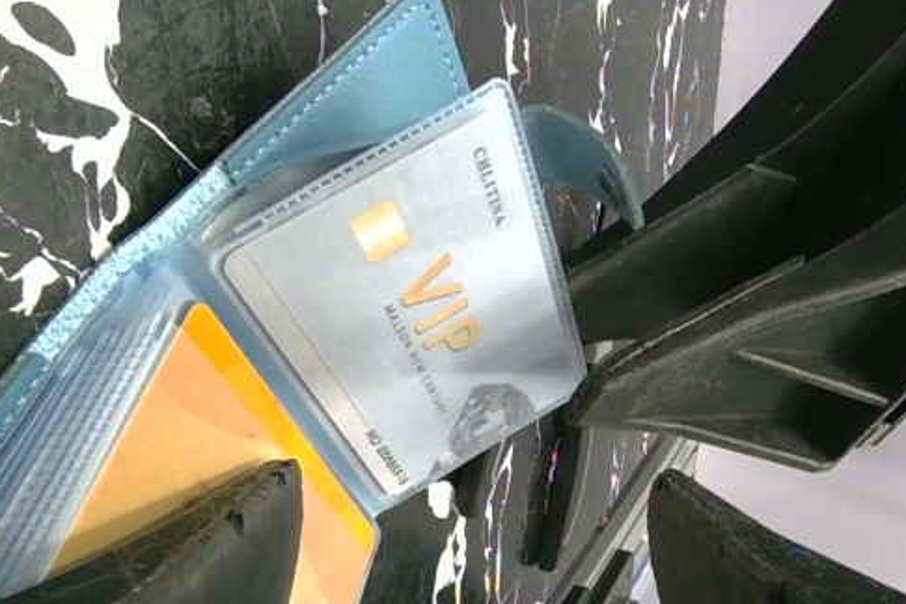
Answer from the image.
fingertips to the orange-gold credit card at (x=209, y=425) under 2 cm? no
